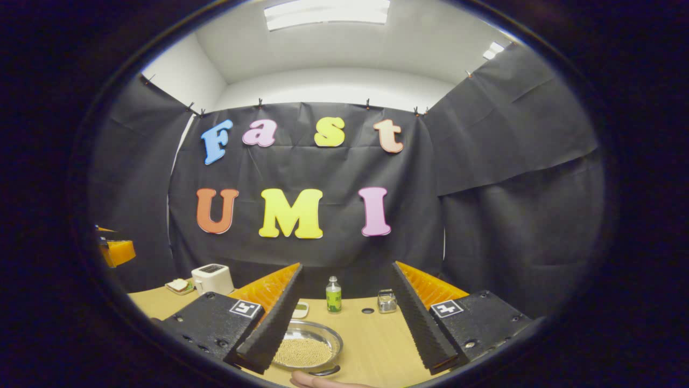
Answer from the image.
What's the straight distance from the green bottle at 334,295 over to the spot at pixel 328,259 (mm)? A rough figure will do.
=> 314mm
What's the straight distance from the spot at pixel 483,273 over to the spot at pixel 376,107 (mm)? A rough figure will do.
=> 1391mm
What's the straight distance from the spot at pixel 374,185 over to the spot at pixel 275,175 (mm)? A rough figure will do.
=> 579mm
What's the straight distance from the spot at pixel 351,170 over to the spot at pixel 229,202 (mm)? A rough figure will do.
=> 753mm
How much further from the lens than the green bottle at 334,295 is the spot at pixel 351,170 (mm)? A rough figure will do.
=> 420mm
